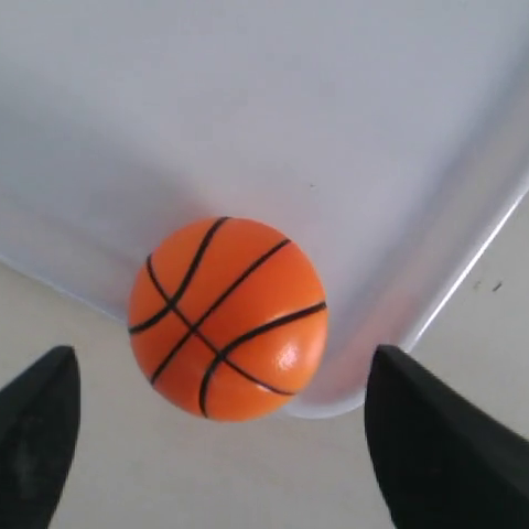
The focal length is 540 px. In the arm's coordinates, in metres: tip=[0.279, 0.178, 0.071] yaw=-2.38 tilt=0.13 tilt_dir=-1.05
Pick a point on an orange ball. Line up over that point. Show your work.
Orange ball: at (227, 320)
Where the gripper would land: (223, 351)
Gap right in the picture ≈ 0.001 m
Gap up in the picture ≈ 0.007 m
Picture right, in the arm's axes = (cos(yaw), sin(yaw)) = (cos(-2.38), sin(-2.38)) = (-0.724, -0.690)
Picture up, in the arm's axes = (-sin(yaw), cos(yaw)) = (0.690, -0.724)
Move = gap right × picture right + gap up × picture up = 0.001 × (-0.724, -0.690) + 0.007 × (0.690, -0.724) = (0.004, -0.006) m
New position = tip + move = (0.279, 0.178) + (0.004, -0.006) = (0.283, 0.172) m
Length of the move = √(0.004² + (-0.006)²) = 0.007 m
Lined up before the move (within 0.02 m)? 0.007 < 0.02, so yes
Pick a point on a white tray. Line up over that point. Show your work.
White tray: at (208, 121)
Where the gripper would land: (223, 351)
Gap right in the picture ≈ -0.005 m
Gap up in the picture ≈ 0.056 m
Picture right, in the arm's axes = (cos(yaw), sin(yaw)) = (cos(-2.38), sin(-2.38)) = (-0.724, -0.690)
Picture up, in the arm's axes = (-sin(yaw), cos(yaw)) = (0.690, -0.724)
Move = gap right × picture right + gap up × picture up = -0.005 × (-0.724, -0.690) + 0.056 × (0.690, -0.724) = (0.042, -0.037) m
New position = tip + move = (0.279, 0.178) + (0.042, -0.037) = (0.321, 0.141) m
Length of the move = √(0.042² + (-0.037)²) = 0.056 m
Lined up before the move (within 0.02 m)? 0.056 ≥ 0.02, so no
